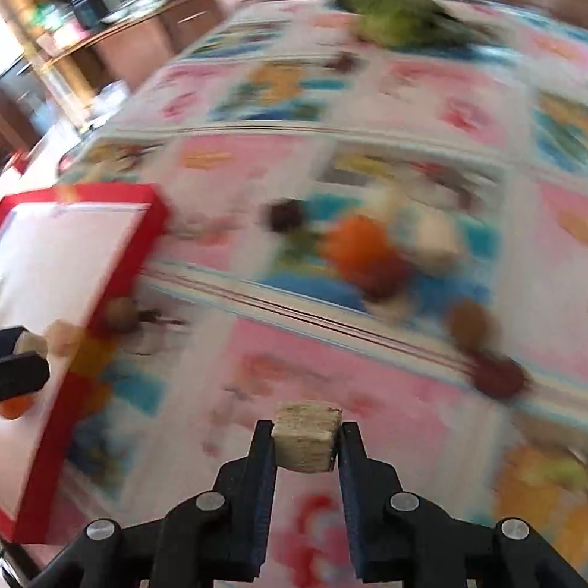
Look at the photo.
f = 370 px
1. Depth of the pale cut chunk at 305,427 from the viewer? No need to be exact. Tell me briefly.
12 centimetres.
2. What's the pale cut chunk at 305,427's width? No need to be exact. Tell me briefly.
That'd be about 2 centimetres.
